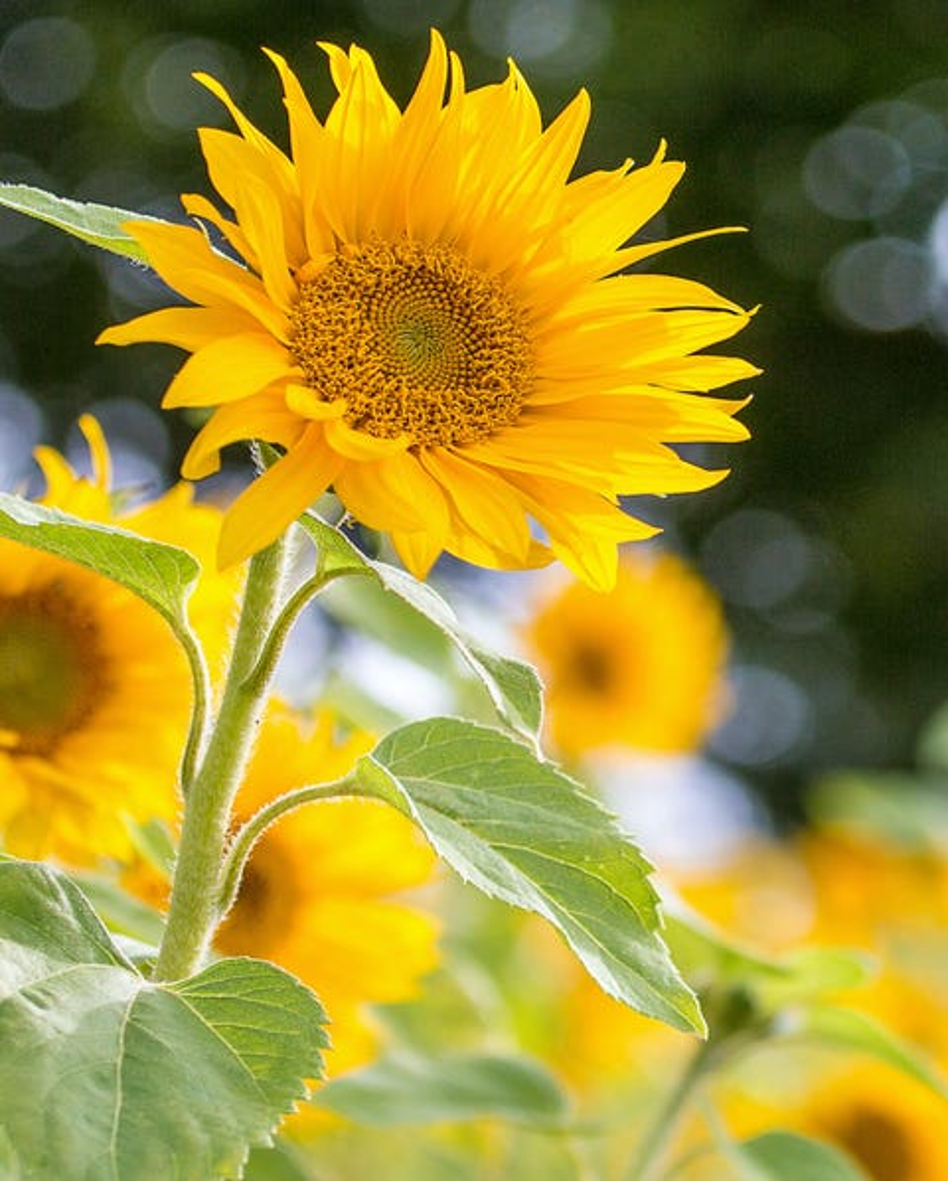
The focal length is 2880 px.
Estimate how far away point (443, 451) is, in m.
0.736
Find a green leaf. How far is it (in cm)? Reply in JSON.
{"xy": [534, 852], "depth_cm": 70.6}
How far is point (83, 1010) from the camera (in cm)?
64.2
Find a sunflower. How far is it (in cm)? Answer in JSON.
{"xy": [437, 324], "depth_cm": 79.0}
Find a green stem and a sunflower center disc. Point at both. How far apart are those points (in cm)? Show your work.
Green stem: pixel (222, 775), depth ≈ 70.7 cm
Sunflower center disc: pixel (411, 344), depth ≈ 78.1 cm
Gap across the image ≈ 12.1 cm
Depth gap = 78.1 - 70.7 = 7.4 cm
Total distance = sqrt(gap across the image^2 + depth gap^2) = sqrt(12.1^2 + 7.4^2) = 14.2 cm
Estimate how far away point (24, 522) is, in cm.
67.4
